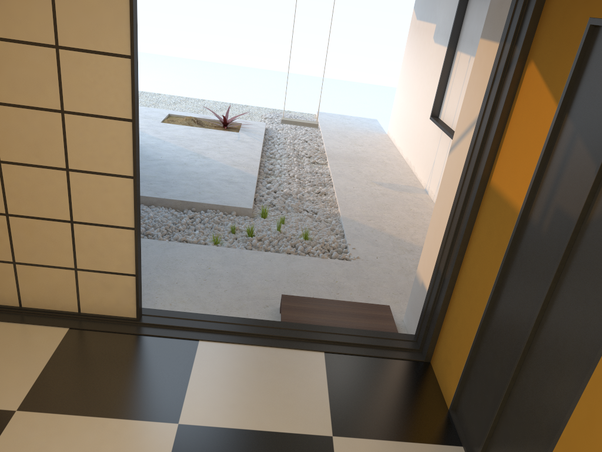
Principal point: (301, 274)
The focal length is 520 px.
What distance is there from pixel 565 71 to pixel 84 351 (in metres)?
2.36

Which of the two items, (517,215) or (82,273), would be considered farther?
(82,273)

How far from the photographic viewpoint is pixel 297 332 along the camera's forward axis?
9.43 ft

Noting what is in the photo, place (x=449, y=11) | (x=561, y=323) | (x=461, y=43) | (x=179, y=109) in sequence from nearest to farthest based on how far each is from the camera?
1. (x=561, y=323)
2. (x=461, y=43)
3. (x=449, y=11)
4. (x=179, y=109)

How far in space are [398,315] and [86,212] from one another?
202 cm

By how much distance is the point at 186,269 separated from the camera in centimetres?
362

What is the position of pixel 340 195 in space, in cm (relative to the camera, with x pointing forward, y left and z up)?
(540, -41, 83)

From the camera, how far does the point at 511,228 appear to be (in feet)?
6.78

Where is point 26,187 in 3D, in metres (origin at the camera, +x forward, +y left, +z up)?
(2.41, 1.27, 0.41)

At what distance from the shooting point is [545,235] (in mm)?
1852

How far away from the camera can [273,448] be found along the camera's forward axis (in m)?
2.15

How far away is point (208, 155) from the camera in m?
5.78

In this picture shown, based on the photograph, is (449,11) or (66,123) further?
(449,11)

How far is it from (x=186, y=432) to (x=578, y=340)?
4.97 ft

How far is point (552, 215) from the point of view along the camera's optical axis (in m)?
1.82

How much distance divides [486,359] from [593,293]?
2.38 ft

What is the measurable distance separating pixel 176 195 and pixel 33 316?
216cm

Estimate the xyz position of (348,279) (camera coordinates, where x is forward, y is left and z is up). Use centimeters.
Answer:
(381, -35, -3)

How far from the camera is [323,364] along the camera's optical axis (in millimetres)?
2685

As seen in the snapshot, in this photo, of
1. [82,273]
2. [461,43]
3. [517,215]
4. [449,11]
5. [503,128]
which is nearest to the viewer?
[517,215]

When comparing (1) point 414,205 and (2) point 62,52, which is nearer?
(2) point 62,52

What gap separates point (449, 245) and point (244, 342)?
3.83ft

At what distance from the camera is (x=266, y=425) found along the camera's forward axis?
226 cm
